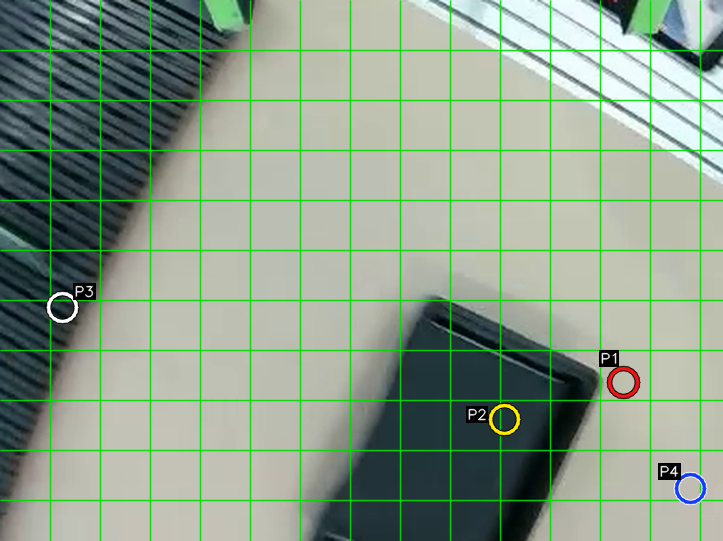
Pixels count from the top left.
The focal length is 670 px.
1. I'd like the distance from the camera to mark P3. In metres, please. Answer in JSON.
{"estimate_m": 0.390}
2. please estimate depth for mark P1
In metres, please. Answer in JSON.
{"estimate_m": 0.469}
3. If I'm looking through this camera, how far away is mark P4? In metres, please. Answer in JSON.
{"estimate_m": 0.476}
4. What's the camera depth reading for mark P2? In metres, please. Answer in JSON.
{"estimate_m": 0.453}
